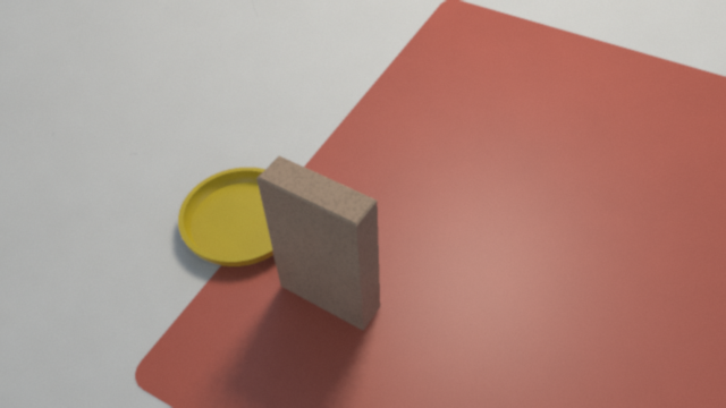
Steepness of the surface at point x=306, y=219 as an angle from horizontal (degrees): 90 deg
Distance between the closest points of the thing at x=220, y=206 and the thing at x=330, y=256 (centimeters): 1.0cm
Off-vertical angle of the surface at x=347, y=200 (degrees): 90 deg
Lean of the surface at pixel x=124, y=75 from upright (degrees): 90 deg
